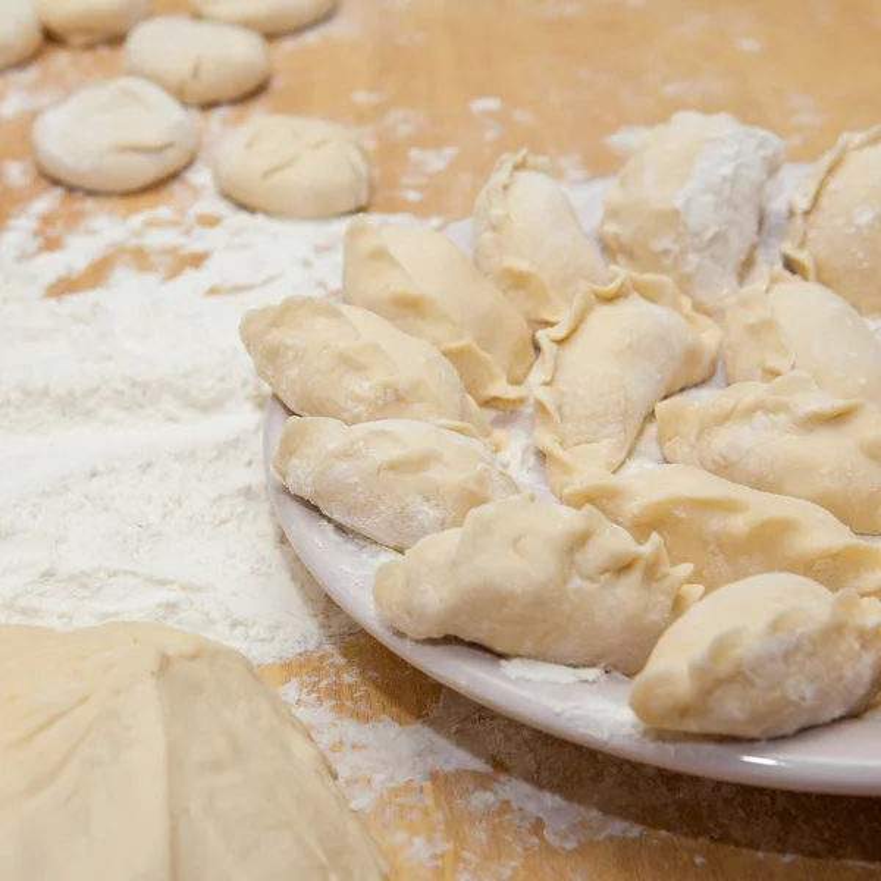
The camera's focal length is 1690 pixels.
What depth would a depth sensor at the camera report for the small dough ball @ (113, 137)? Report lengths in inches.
25.1 inches, roughly.
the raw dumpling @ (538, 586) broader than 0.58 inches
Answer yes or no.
Yes
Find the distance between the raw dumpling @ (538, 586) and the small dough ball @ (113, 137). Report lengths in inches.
I'd say 12.6 inches.
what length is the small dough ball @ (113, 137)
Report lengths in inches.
around 2.4 inches
